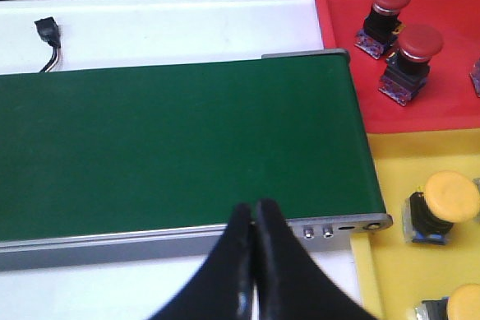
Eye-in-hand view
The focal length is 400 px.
Aiming the tool tip at the yellow tray at (399, 274) without moving forward requires 0.11 meters right and 0.16 meters down.
